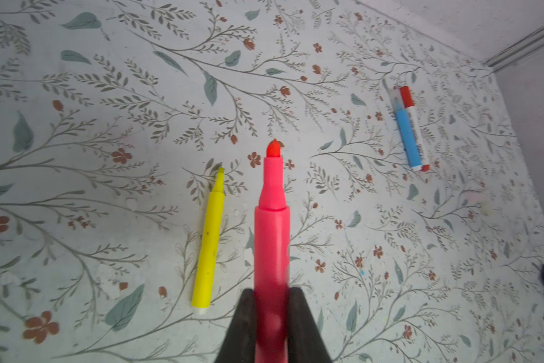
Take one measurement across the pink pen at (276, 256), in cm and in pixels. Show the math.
Actual size ≈ 1.4 cm
Edges: (254, 256), (289, 256)
Size in the image = 289 - 254 = 35 px
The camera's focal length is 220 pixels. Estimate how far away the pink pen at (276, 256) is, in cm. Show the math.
Depth = focal length · actual size / size in the image = 220 · 1.4 / 35 = 8.8 cm
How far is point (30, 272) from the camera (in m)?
0.16
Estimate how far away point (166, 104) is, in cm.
23.0
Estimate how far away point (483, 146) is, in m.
0.48
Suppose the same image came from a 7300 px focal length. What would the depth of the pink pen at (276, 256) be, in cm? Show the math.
Depth = focal length · actual size / size in the image = 7300 · 1.4 / 35 = 292.0 cm
